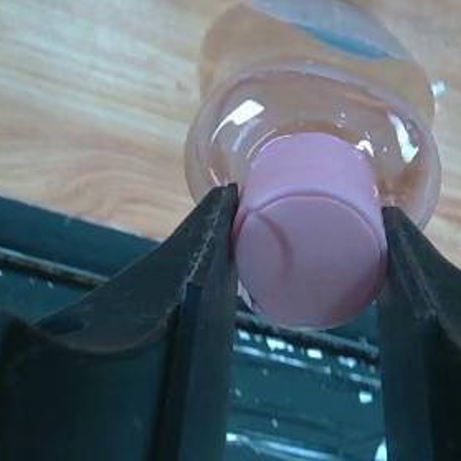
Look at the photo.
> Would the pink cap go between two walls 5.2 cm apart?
Yes
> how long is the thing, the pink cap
About 4.3 cm
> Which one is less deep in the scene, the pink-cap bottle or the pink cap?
The pink cap
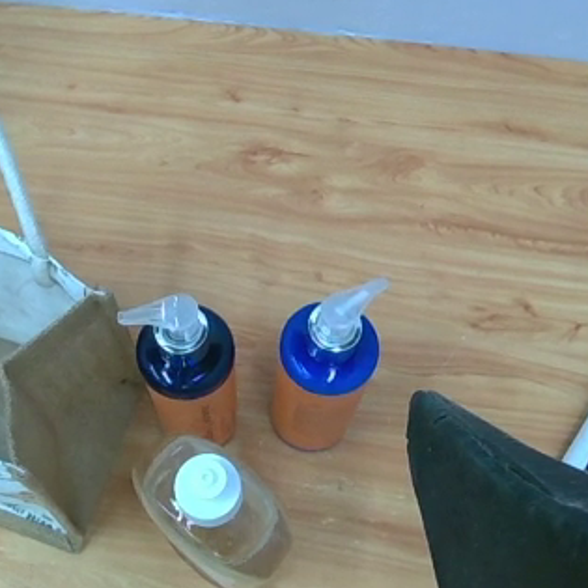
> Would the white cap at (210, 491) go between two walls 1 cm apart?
No
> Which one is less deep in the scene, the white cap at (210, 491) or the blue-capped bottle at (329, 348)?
The white cap
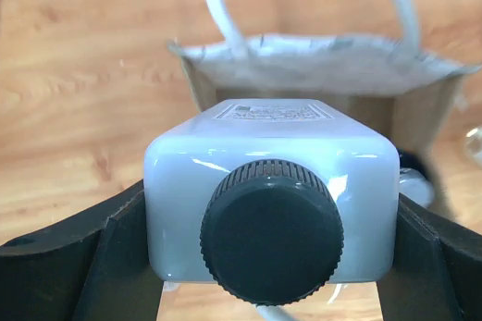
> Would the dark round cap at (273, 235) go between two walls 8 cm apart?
Yes
